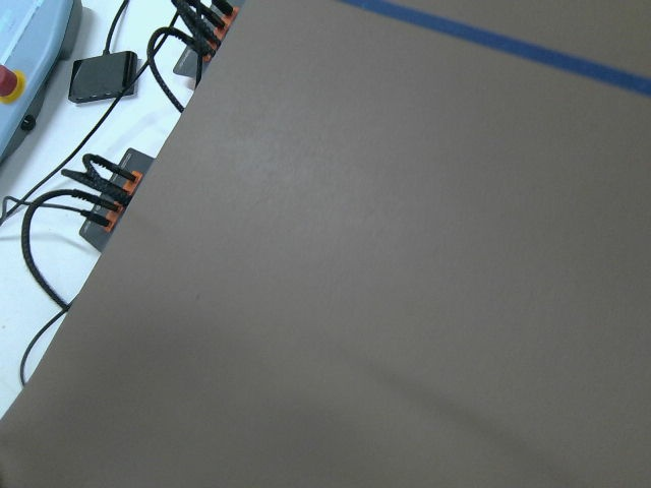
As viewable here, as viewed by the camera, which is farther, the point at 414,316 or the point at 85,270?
the point at 85,270

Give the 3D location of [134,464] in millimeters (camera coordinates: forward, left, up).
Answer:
(274, 112, -130)

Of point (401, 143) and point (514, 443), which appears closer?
point (514, 443)

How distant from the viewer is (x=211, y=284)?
28.8 centimetres

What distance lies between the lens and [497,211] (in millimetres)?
253

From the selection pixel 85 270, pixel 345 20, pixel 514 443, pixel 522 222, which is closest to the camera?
pixel 514 443

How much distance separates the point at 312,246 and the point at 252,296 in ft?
0.152

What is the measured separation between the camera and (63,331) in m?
0.308

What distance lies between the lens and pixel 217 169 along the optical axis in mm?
306

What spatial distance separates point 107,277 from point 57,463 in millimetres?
117

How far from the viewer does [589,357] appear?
0.225 meters

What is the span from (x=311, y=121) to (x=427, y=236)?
104 mm

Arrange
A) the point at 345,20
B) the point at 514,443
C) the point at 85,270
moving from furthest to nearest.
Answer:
the point at 85,270 > the point at 345,20 > the point at 514,443

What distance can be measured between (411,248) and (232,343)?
0.117m

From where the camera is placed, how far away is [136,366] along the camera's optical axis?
11.36 inches

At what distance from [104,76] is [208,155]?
24.6 centimetres

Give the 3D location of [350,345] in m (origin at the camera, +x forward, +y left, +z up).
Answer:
(0.257, -0.013, -0.056)

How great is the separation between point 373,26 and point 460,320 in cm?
19.0

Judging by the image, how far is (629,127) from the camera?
0.803 ft

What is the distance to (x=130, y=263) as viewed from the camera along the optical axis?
1.007ft

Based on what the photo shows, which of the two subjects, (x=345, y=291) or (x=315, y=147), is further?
(x=315, y=147)

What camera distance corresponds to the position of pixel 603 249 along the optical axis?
0.235 meters

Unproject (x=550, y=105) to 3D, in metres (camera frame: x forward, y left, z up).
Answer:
(0.258, -0.123, 0.076)
